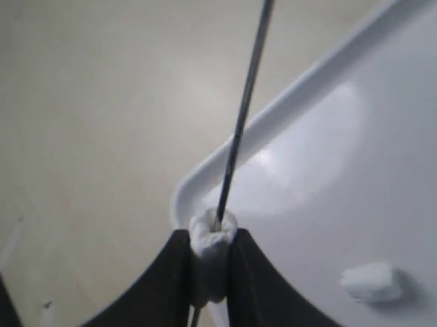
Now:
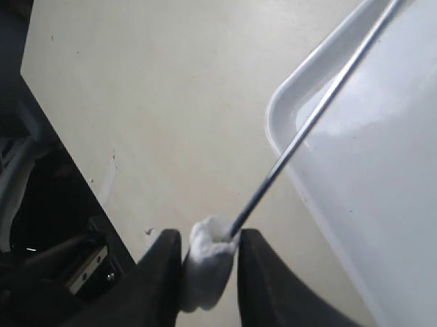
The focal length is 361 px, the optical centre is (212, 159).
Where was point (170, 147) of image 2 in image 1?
[82, 217]
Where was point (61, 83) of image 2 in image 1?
out of view
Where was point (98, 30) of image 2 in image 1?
[29, 93]
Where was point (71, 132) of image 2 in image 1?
out of view
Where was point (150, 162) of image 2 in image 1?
[58, 230]
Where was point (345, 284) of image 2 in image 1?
out of view
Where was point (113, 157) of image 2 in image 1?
[21, 220]
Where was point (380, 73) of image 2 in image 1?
[264, 178]
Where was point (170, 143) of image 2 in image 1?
[82, 213]
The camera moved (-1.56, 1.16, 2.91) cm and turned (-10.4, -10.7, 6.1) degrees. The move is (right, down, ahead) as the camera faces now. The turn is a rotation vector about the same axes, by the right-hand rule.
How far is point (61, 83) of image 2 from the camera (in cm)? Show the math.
Match in image 1: out of view, so can't triangulate
Estimated depth ≈ 57.1 cm
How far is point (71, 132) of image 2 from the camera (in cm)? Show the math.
Match in image 1: out of view, so can't triangulate
Estimated depth ≈ 54.2 cm
